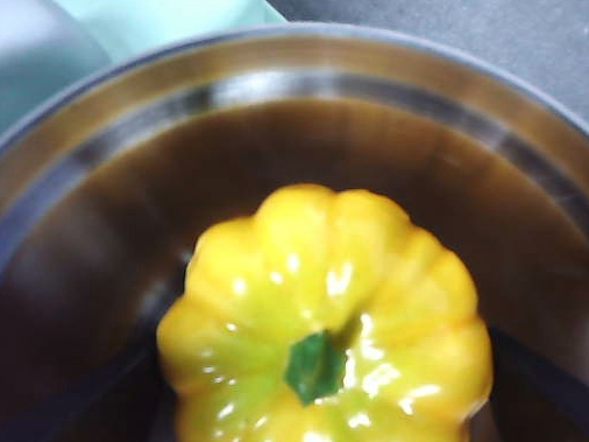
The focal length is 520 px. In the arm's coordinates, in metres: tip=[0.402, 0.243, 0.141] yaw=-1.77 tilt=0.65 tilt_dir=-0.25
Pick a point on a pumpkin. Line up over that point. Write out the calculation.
Pumpkin: at (324, 341)
Spot straight below the gripper: (326, 349)
Gap right in the image ≈ -0.002 m
Gap up in the image ≈ 0.001 m
Image right, in the arm's axes = (cos(yaw), sin(yaw)) = (cos(-1.77), sin(-1.77)) = (-0.198, -0.980)
Image up, in the arm's axes = (-sin(yaw), cos(yaw)) = (0.980, -0.198)
Move = gap right * image right + gap up * image up = -0.002 * (-0.198, -0.980) + 0.001 * (0.980, -0.198) = (0.001, 0.002) m
New position = tip + move = (0.402, 0.243) + (0.001, 0.002) = (0.403, 0.245) m
Length of the move = sqrt(0.001^2 + 0.002^2) = 0.002 m
Lined up already (within 0.02 m)? 0.002 < 0.02, so yes
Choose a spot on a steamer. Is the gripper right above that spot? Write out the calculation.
Steamer: at (79, 226)
Spot straight below the gripper: (326, 349)
Gap right in the image ≈ -0.054 m
Gap up in the image ≈ 0.024 m
Image right, in the arm's axes = (cos(yaw), sin(yaw)) = (cos(-1.77), sin(-1.77)) = (-0.198, -0.980)
Image up, in the arm's axes = (-sin(yaw), cos(yaw)) = (0.980, -0.198)
Move = gap right * image right + gap up * image up = -0.054 * (-0.198, -0.980) + 0.024 * (0.980, -0.198) = (0.034, 0.048) m
New position = tip + move = (0.402, 0.243) + (0.034, 0.048) = (0.436, 0.291) m
Length of the move = sqrt(0.034^2 + 0.048^2) = 0.059 m
Lined up (within 0.02 m)? 0.059 >= 0.02, so no
